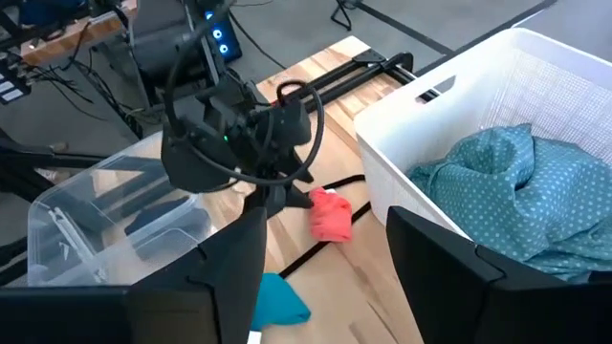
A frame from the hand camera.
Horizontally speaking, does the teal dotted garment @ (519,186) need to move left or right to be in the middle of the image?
Left.

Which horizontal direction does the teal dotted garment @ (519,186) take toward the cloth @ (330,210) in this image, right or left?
Left.

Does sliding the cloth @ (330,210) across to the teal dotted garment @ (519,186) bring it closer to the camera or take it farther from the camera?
Closer.

